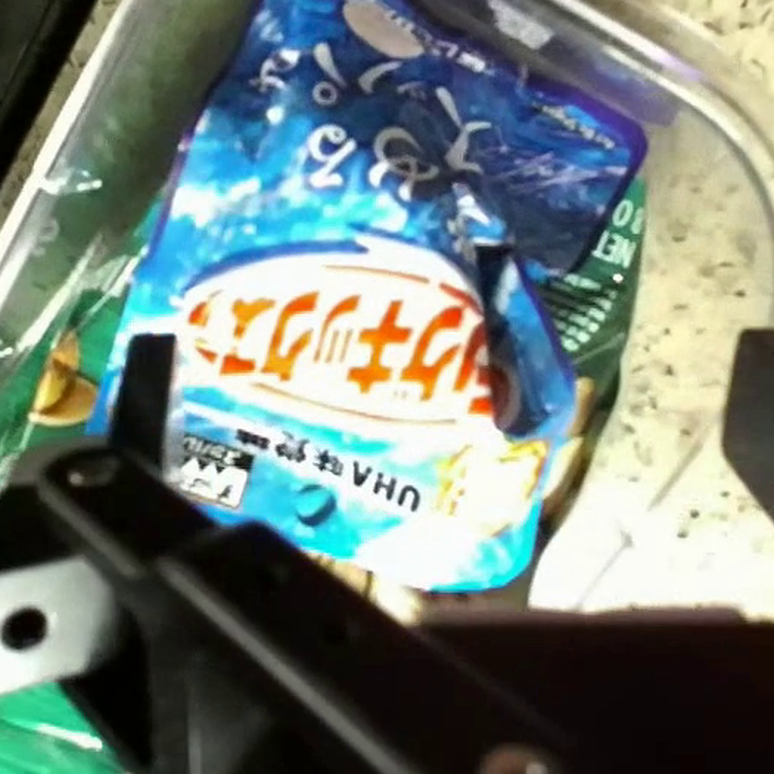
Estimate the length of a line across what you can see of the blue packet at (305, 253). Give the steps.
True span ≈ 7.1 cm
Endpoints: (165, 204), (556, 341)
Apparent span = √((556 - 165)² + (341 - 204)²) = 414 px
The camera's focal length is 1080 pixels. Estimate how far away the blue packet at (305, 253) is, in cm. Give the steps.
Distance = focal length × true span / apparent span = 1080 × 7.1 / 414 = 18.5 cm
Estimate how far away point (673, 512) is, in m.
0.271
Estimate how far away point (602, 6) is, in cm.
24.8
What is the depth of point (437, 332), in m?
0.177
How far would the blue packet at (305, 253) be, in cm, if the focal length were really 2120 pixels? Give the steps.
Distance = focal length × true span / apparent span = 2120 × 7.1 / 414 = 36.4 cm
